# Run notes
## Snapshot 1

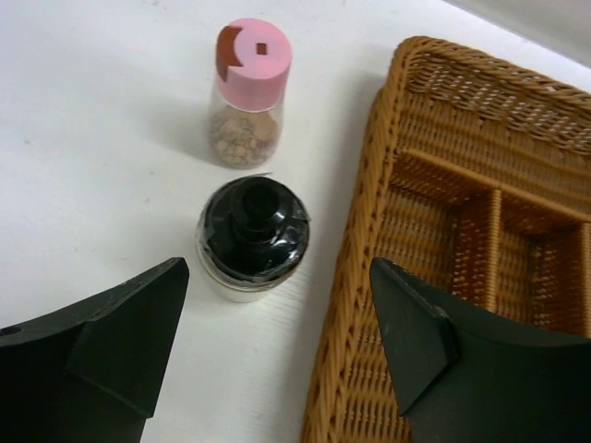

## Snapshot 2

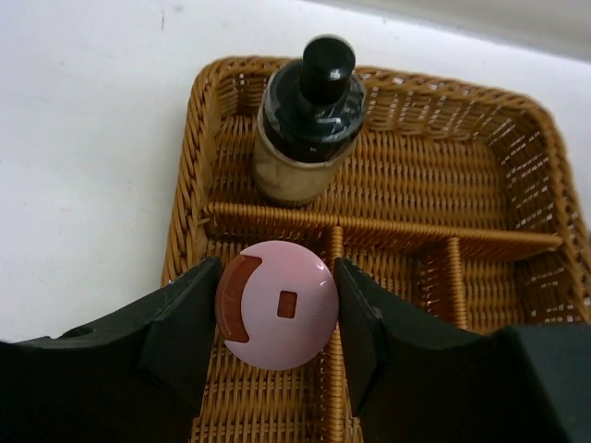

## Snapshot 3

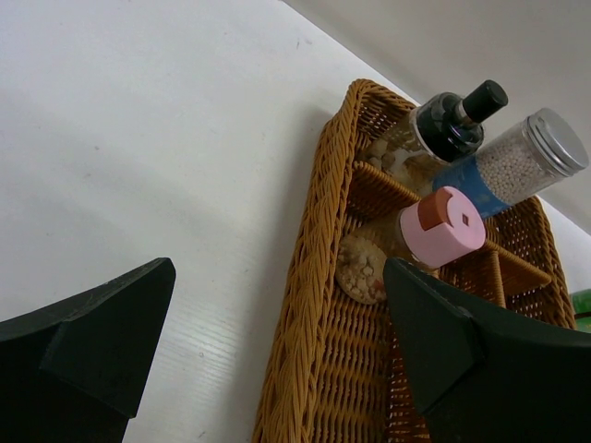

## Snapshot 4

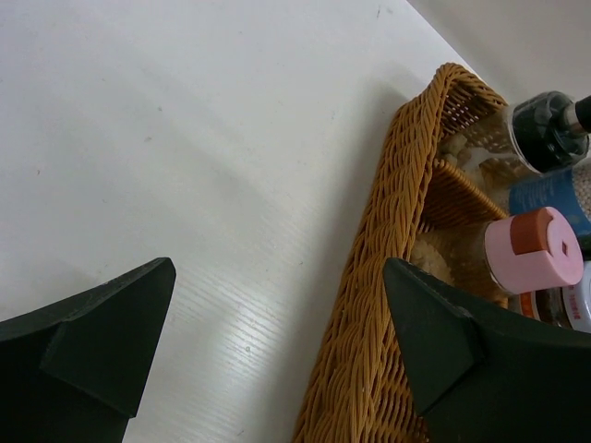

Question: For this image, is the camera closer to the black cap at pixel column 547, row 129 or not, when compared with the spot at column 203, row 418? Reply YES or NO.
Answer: NO.

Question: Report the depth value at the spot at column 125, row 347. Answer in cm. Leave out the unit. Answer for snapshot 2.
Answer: 6.2

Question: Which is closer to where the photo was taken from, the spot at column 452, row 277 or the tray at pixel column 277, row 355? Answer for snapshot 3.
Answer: tray at pixel column 277, row 355

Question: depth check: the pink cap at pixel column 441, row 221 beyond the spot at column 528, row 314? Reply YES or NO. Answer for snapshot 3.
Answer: NO.

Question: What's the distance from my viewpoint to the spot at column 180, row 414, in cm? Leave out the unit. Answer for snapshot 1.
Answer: 24.8

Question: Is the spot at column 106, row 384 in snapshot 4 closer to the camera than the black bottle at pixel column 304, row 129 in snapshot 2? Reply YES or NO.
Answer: YES.

